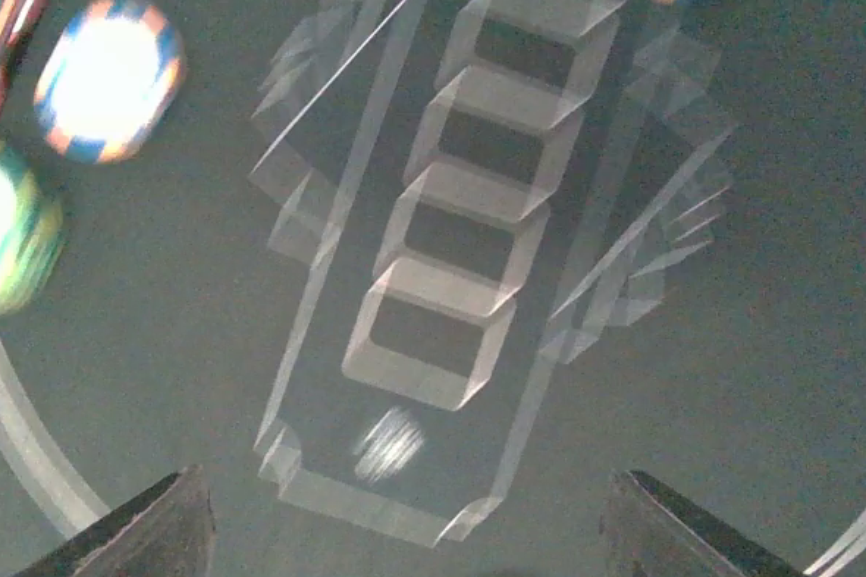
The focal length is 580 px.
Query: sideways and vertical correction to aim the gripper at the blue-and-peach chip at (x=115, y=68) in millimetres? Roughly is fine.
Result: Left by 96 mm and up by 59 mm
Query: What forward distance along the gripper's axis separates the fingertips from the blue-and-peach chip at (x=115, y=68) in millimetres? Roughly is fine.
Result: About 128 mm
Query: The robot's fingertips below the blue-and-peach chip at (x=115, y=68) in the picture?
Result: Yes
